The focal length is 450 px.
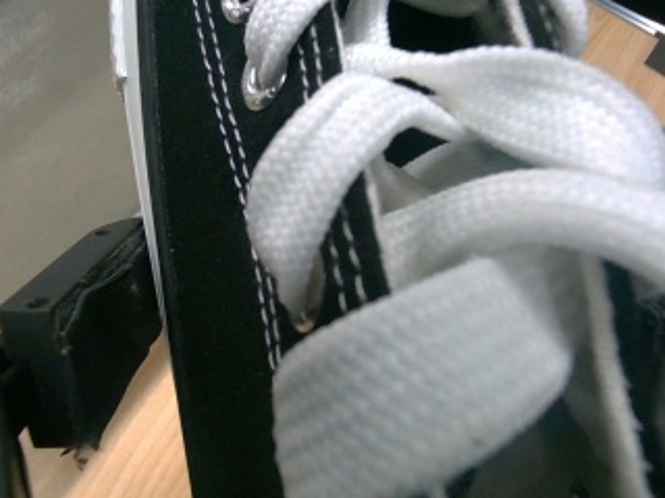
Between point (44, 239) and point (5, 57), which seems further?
point (5, 57)

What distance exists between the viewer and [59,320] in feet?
0.22

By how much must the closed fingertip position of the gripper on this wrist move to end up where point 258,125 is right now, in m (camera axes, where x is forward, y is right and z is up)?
(-0.037, -0.011, 0.015)

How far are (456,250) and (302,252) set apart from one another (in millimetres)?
19

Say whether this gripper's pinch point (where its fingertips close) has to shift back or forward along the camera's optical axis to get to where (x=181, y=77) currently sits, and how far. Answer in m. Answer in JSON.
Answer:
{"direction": "back", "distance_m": 0.029}

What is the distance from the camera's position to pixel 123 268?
8.0cm

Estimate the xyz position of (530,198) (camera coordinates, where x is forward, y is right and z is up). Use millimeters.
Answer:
(53, 23, 6)

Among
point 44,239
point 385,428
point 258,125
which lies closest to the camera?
point 385,428

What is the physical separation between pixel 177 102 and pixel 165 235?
0.96 inches

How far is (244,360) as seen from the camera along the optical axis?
0.08 m

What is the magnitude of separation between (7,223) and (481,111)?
1.029 feet

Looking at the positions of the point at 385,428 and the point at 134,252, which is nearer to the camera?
the point at 385,428

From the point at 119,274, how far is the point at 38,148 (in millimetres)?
282

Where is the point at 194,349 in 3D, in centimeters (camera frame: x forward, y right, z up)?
(8.3, -2.6, -1.9)

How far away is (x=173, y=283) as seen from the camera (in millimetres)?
83

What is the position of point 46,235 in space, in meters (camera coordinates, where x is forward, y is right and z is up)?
(0.278, -0.183, 0.009)

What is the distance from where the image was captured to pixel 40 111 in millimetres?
306

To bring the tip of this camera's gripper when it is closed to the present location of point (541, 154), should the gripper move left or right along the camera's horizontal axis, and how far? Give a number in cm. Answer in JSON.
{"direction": "right", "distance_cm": 2.7}

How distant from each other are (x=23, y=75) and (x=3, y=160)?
0.229 feet

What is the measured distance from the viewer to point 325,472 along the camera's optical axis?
0.05 m

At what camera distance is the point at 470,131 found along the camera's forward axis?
2.46 inches

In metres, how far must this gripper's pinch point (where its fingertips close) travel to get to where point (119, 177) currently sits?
0.24

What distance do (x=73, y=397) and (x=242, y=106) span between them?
0.05m

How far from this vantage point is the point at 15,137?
296 mm

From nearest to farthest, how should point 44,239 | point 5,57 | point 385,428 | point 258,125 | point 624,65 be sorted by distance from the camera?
point 385,428 → point 258,125 → point 44,239 → point 5,57 → point 624,65

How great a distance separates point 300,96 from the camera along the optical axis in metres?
0.07

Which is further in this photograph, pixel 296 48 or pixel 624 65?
pixel 624 65
